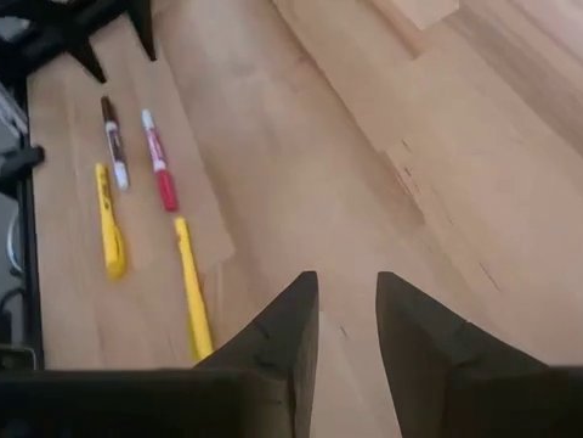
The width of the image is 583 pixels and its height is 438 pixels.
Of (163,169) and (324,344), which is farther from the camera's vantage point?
(163,169)

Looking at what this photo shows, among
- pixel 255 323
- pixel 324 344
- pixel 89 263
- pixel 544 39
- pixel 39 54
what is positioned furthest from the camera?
pixel 39 54

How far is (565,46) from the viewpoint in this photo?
0.29 m

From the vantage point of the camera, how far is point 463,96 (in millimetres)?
304

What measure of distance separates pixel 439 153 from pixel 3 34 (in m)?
0.61

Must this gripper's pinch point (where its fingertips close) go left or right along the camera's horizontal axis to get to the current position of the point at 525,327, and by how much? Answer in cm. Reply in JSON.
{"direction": "right", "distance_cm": 12.3}

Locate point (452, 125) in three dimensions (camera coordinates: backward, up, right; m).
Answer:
(-0.297, 0.072, 0.124)

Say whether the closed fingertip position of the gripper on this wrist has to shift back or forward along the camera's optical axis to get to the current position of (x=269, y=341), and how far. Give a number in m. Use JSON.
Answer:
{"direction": "back", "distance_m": 0.042}

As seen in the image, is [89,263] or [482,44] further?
[89,263]

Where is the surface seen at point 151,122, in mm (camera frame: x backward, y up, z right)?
(-417, 100, -145)

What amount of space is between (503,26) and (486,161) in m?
0.13

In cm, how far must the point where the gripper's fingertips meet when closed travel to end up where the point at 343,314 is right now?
16.8

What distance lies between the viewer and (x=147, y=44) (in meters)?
0.33

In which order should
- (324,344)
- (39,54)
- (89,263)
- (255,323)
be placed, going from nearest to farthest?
(255,323), (324,344), (89,263), (39,54)

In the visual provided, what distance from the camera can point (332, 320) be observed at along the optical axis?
27.0cm

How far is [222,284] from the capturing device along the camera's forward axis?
0.31 metres

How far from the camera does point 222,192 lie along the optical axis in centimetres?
35.0

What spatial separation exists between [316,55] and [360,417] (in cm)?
31.4

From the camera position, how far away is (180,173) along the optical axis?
0.38m

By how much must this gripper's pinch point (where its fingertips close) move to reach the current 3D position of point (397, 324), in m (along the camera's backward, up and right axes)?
(0.022, -0.004, 0.007)

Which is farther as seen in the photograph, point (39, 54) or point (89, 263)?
point (39, 54)

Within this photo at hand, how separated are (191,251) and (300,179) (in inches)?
4.29

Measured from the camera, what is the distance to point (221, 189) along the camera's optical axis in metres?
0.35

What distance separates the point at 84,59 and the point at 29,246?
0.20m

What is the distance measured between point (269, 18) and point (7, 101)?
1.121ft

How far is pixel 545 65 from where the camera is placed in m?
0.29

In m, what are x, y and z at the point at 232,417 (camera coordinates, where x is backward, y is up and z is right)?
(-0.036, -0.018, -0.005)
